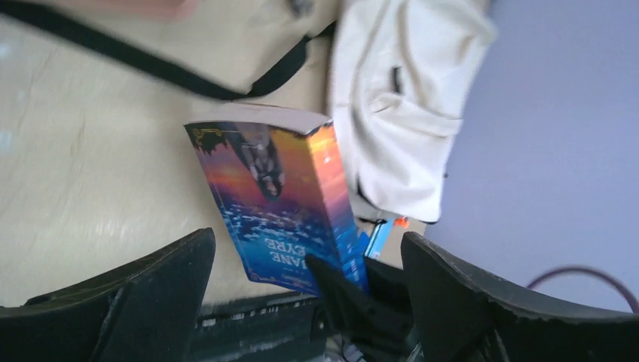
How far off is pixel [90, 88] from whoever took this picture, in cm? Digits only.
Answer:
30.0
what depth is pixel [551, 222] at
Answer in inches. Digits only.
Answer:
26.8
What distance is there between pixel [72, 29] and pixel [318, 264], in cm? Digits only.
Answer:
30.4
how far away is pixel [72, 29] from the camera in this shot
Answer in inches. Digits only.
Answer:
11.1
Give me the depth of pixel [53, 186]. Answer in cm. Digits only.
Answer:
29.9
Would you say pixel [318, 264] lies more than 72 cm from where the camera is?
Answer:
Nope.
